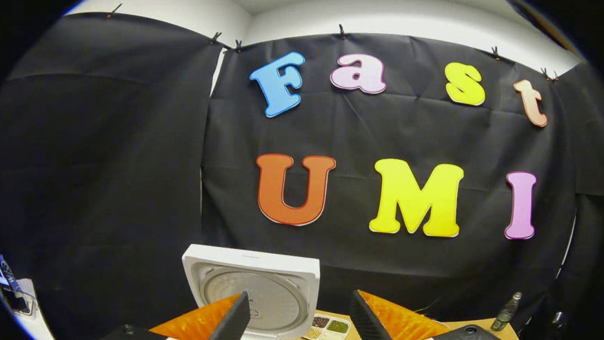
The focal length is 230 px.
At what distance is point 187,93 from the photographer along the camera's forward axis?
793 millimetres

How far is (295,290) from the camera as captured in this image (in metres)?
0.284

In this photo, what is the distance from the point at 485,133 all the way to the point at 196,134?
114.1 centimetres

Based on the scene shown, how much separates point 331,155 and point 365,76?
0.380 metres

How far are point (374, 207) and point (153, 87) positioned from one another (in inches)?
38.67

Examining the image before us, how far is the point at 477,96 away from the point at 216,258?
0.995 meters

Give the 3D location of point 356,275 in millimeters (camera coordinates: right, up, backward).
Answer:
(190, -412, -666)

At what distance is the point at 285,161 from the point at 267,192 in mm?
147

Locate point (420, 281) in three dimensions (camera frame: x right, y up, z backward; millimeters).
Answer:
(421, -428, -593)

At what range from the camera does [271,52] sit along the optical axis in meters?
0.864

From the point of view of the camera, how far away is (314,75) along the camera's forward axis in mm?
809

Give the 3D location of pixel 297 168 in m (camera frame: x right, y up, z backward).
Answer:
(-0.016, 0.006, -0.791)

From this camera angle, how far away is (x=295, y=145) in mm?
806

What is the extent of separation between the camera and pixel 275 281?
0.927ft

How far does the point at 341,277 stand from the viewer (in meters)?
0.679

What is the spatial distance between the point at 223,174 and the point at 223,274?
61.4 cm

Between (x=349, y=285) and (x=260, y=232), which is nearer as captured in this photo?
(x=349, y=285)

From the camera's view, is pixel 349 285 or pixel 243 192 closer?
pixel 349 285

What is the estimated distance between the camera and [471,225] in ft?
1.907

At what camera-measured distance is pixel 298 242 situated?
0.758 metres

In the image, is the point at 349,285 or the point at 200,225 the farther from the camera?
the point at 200,225
